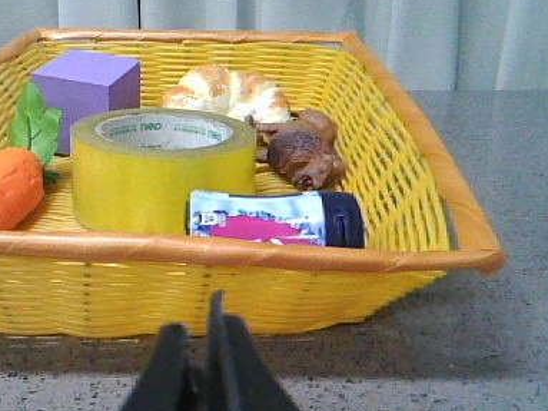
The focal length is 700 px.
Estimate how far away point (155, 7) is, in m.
0.74
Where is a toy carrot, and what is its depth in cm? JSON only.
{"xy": [5, 188], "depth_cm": 38.8}
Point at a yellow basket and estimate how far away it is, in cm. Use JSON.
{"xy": [415, 224], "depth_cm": 31.5}
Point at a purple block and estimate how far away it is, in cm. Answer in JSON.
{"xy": [85, 83], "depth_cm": 48.2}
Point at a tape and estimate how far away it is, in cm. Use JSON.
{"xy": [139, 159], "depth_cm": 36.9}
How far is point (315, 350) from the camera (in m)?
0.30
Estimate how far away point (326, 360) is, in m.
0.30
